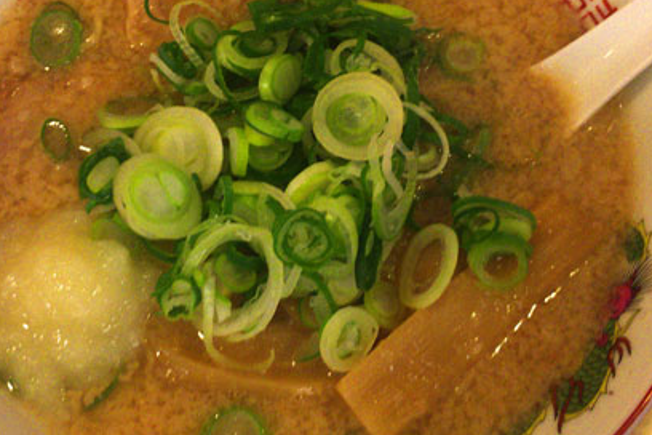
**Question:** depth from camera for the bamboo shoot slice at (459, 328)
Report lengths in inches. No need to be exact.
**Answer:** 8 in

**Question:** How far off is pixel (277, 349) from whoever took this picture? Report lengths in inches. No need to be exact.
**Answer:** 8 in

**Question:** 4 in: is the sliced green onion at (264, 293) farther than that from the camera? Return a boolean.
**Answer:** true

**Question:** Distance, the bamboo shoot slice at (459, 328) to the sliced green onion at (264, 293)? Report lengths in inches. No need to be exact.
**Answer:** 2 in

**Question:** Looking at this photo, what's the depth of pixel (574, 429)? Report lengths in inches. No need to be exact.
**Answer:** 8 in

